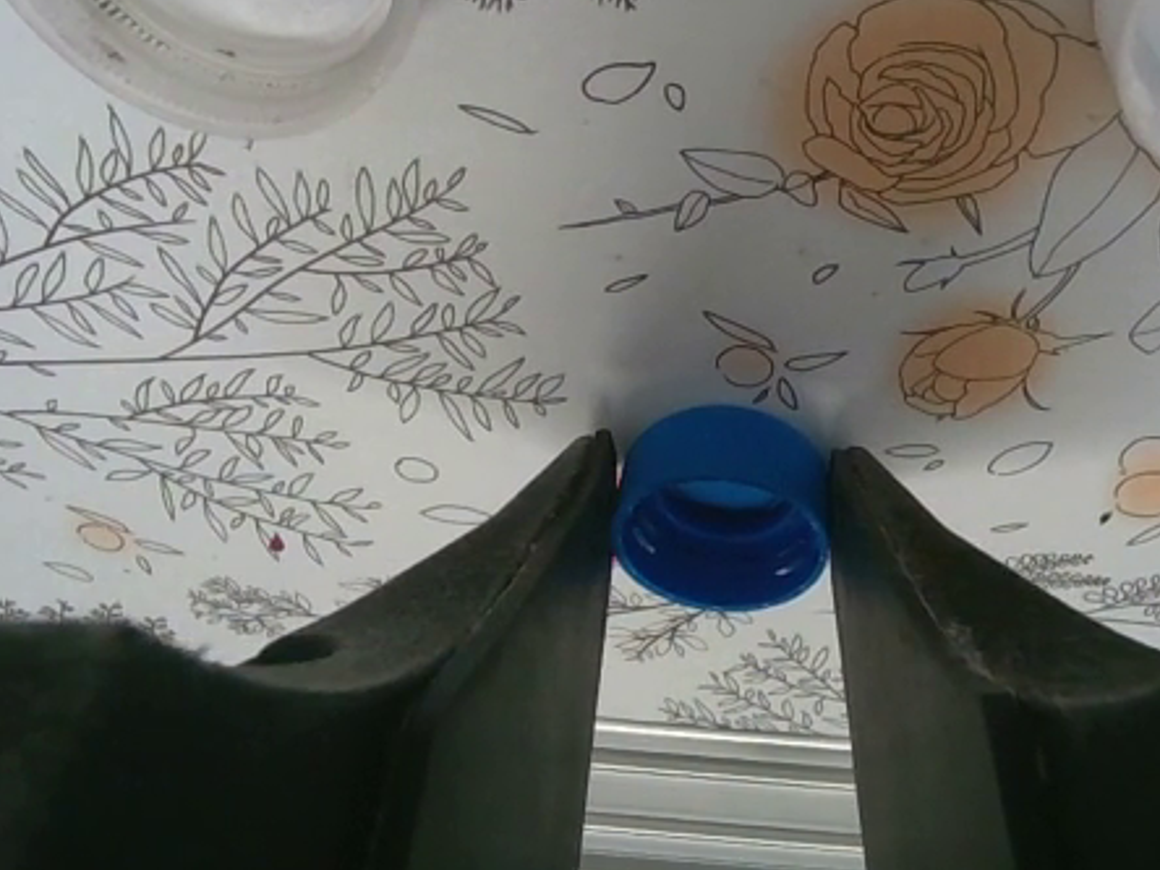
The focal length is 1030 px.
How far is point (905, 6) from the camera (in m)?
0.106
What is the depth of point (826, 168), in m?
0.119
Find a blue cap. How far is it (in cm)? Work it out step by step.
Location: (722, 484)
Endpoints: (721, 406), (721, 610)
Span in the image = 610 - 406 = 204 px
Actual span ≈ 3.0 cm
Depth = focal length × actual span / span in the image = 1030 × 3.0 / 204 = 15.1 cm
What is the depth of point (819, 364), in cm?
13.8
